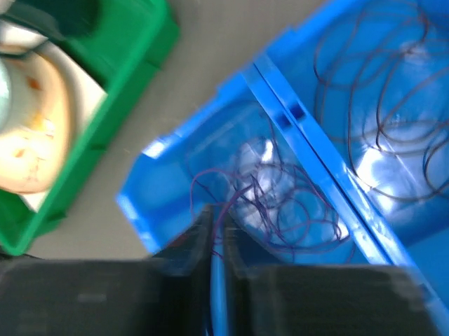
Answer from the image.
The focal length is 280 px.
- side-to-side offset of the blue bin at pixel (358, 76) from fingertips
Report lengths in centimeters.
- Right: 13.1 cm.
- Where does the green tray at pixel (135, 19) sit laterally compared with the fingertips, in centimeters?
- Left: 10.3 cm.
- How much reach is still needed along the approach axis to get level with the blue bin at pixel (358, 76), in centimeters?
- 15.4 cm.
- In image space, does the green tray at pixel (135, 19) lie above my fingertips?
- Yes.
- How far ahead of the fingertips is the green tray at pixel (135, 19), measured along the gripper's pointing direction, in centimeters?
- 27.0 cm.
